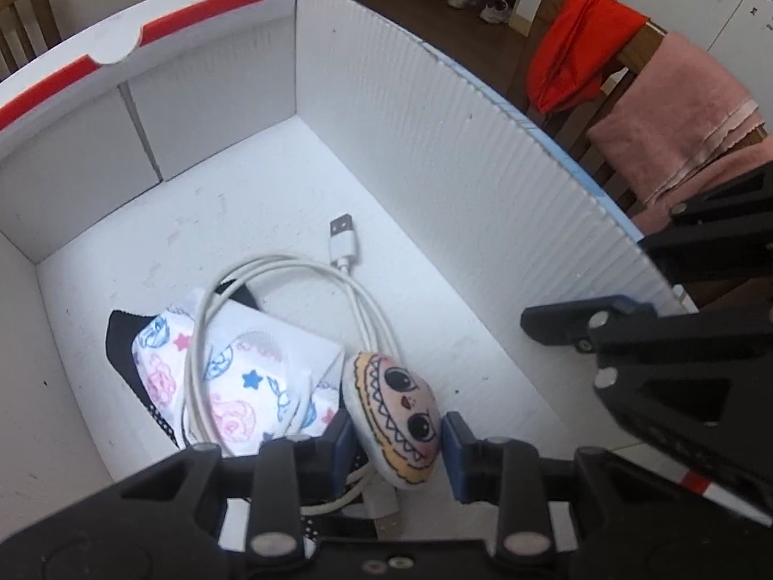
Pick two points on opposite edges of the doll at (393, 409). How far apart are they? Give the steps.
Actual size: about 5.1 cm
Edge pixels: (369, 351), (423, 483)
Size in the image = sqrt((423 - 369)^2 + (483 - 351)^2) = 143 px
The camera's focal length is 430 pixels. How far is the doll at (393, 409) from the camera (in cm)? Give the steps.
Depth = focal length * actual size / size in the image = 430 * 5.1 / 143 = 15.3 cm
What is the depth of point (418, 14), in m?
1.59
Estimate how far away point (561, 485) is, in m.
0.09
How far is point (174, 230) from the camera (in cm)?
21.6
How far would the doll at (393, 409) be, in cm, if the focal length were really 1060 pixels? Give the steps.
Depth = focal length * actual size / size in the image = 1060 * 5.1 / 143 = 37.8 cm
